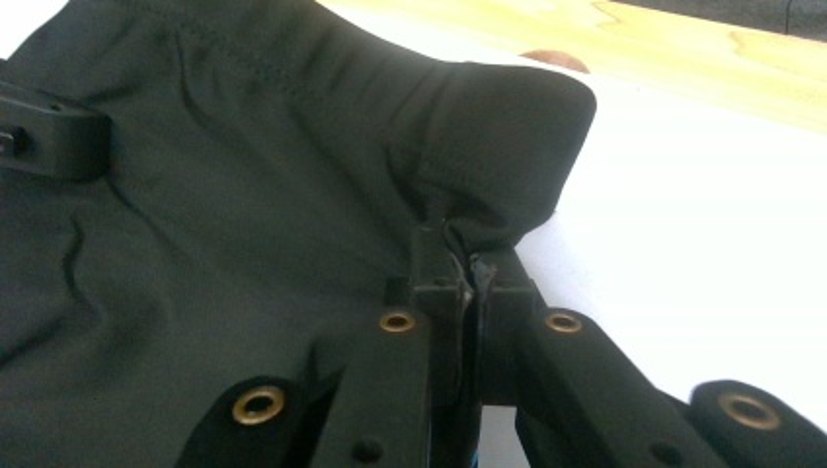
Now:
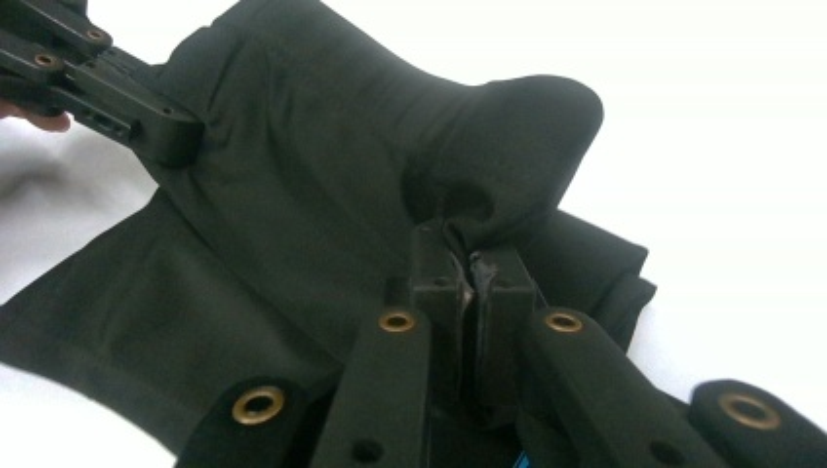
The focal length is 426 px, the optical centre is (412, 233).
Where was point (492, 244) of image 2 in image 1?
on the gripper
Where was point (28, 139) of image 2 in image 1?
out of view
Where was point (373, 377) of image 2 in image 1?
on the gripper
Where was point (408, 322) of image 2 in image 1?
on the gripper
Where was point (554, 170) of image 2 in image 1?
moved
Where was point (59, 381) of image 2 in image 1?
out of view
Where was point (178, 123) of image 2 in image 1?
moved
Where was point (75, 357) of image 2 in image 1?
out of view
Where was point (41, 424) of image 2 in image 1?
out of view
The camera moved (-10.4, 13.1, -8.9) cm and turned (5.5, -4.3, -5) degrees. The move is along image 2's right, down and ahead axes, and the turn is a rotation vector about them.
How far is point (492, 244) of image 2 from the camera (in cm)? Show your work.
In image 1: it moves with the camera, so can't triangulate
Depth ≈ 9.5 cm
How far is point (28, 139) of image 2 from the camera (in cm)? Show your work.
In image 1: out of view, so can't triangulate
Depth ≈ 27.2 cm
